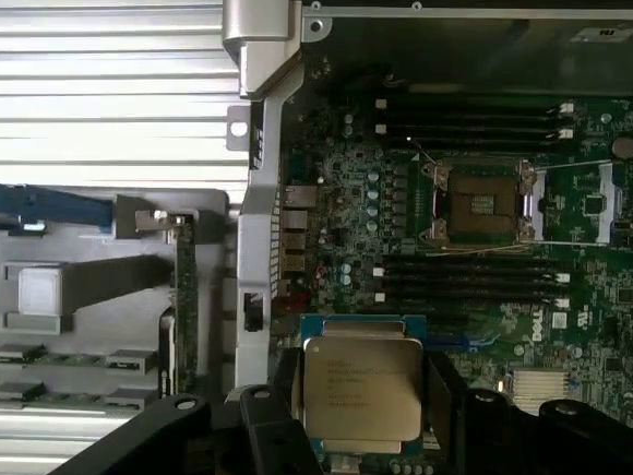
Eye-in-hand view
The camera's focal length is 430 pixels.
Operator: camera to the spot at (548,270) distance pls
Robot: 13.9 in
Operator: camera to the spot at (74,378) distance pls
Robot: 15.6 in
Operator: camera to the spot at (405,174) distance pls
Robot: 14.0 in
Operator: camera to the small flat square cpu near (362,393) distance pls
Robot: 5.3 in
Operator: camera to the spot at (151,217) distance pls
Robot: 10.6 in
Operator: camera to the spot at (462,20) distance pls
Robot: 8.4 in
